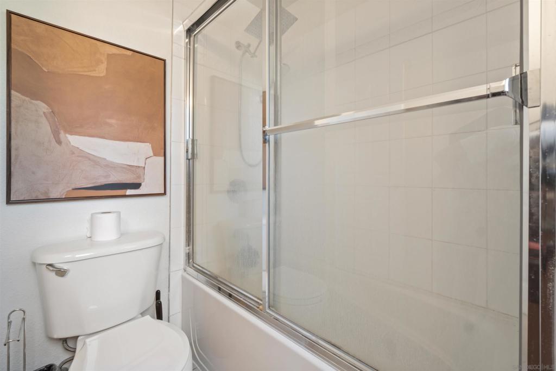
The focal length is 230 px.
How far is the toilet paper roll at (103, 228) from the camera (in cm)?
105.0
